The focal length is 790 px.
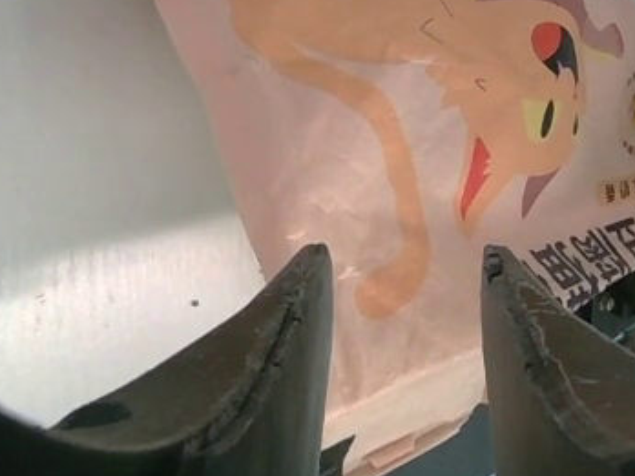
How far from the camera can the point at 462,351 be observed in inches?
8.76

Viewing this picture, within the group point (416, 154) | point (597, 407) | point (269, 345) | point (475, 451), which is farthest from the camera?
point (475, 451)

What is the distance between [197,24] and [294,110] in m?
0.034

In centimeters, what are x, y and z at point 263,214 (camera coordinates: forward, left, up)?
(19.8, 1.3, 0.6)

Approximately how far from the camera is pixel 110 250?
10.59 inches

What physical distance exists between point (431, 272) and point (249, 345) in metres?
0.132

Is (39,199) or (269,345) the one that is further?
(39,199)

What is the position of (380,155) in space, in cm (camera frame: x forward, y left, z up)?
(21.8, -1.8, 2.3)

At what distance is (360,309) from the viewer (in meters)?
0.204

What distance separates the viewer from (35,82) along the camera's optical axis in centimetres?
23.9

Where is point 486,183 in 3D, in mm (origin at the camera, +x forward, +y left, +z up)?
(247, -54, 18)

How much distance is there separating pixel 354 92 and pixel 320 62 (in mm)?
13

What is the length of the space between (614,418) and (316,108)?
0.502ft

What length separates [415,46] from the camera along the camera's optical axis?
0.767 ft

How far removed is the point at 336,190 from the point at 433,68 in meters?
0.056

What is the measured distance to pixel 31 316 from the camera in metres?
0.256

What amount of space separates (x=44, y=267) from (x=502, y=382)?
0.185m

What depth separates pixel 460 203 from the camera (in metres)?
0.238

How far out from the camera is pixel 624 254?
0.979 ft

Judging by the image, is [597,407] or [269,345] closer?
[597,407]

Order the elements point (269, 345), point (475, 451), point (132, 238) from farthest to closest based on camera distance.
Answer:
point (475, 451), point (132, 238), point (269, 345)

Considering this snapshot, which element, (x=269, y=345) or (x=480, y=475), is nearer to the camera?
(x=269, y=345)

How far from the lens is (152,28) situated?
0.854 ft
